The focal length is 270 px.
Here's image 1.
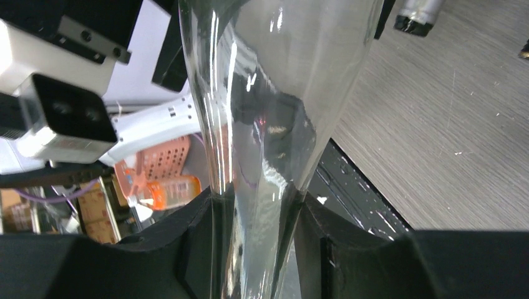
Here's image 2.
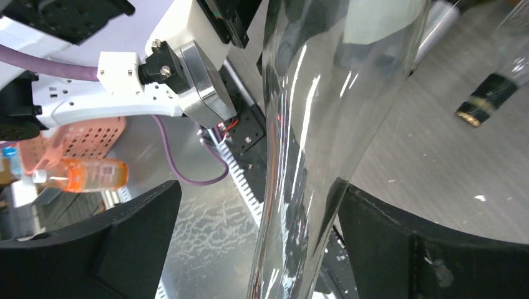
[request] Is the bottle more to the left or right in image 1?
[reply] left
